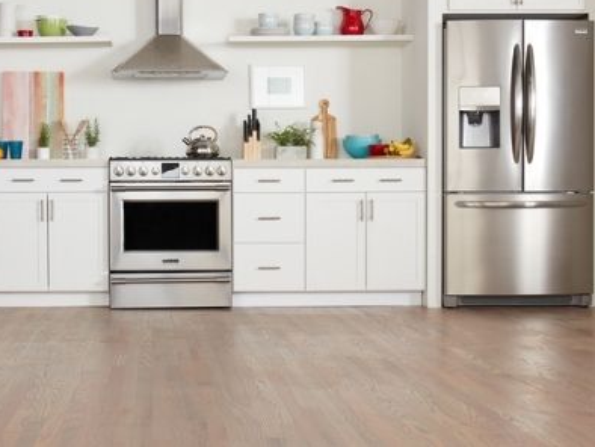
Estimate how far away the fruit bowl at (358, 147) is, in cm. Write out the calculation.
Edge pixels: (342, 141), (380, 141)
Real span ~ 25.3 cm
Span in pixels = 380 - 342 = 38 px
Focal length ~ 940 px
Depth = focal length * real span / span in pixels = 940 * 25.3 / 38 = 625.8 cm
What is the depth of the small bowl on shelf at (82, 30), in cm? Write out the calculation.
Edge pixels: (66, 27), (98, 31)
Real span ~ 21.9 cm
Span in pixels = sqrt((98 - 66)**2 + (31 - 27)**2) = 32 px
Depth = focal length * real span / span in pixels = 940 * 21.9 / 32 = 643.3 cm
